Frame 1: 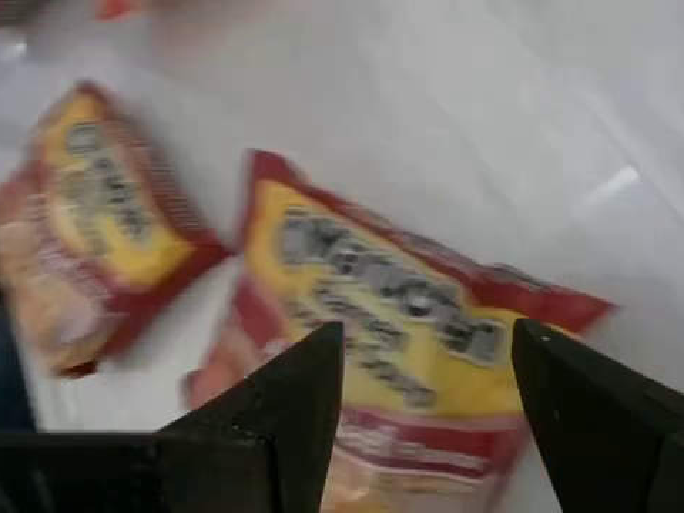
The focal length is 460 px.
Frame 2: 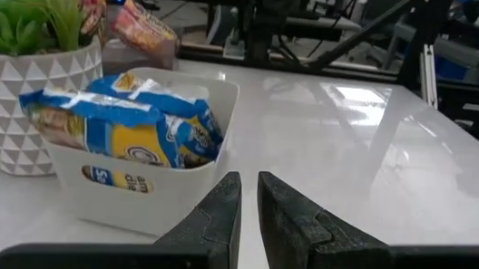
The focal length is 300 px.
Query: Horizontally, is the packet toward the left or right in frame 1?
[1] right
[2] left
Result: 2
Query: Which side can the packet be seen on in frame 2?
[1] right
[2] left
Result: 2
